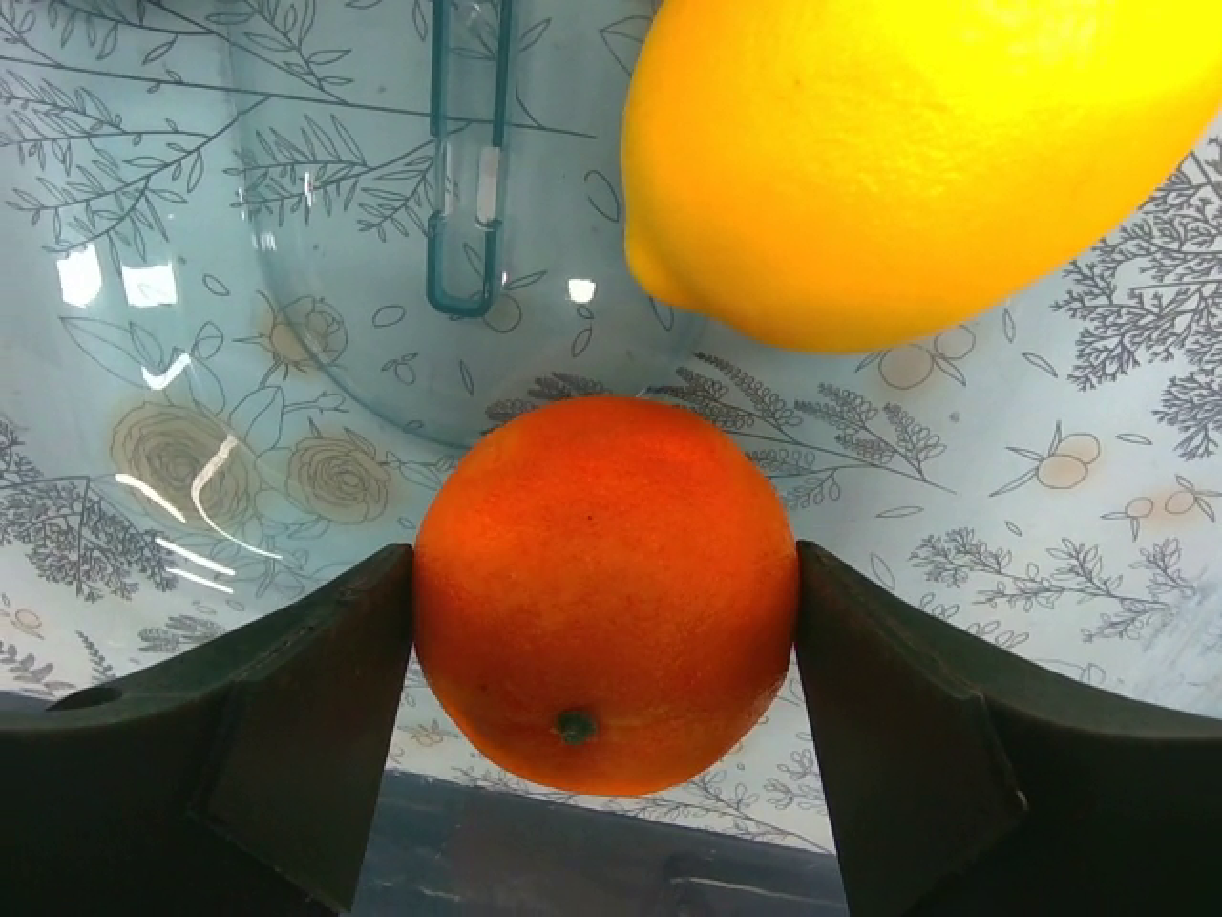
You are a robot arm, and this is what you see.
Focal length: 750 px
Q1. Jaw opening for the round orange fruit @ [604, 583]? In m, please. A rough figure will do. Digits only.
A1. 0.07

Q2. How far does the camera sit from the round orange fruit @ [604, 583]? In m, please. A rough figure will do. Digits only.
A2. 0.11

Q3. At what distance from the camera does the yellow lemon appear? In m, please. A rough figure will do. Digits only.
A3. 0.09

